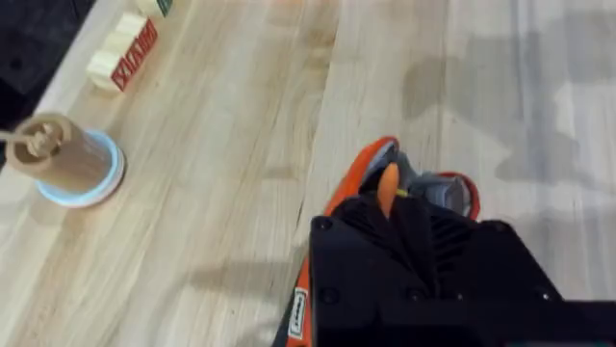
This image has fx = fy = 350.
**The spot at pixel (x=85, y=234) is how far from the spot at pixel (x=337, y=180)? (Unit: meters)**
0.255 m

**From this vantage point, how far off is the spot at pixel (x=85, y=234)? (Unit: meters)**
0.343 m

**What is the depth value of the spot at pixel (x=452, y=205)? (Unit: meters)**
0.291 m

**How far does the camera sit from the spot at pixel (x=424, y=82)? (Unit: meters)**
0.412 m

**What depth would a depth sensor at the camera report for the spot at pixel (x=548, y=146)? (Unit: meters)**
0.382 m

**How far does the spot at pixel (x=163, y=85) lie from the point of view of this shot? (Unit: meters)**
0.407 m

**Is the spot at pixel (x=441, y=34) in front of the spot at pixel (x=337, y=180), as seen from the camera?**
no

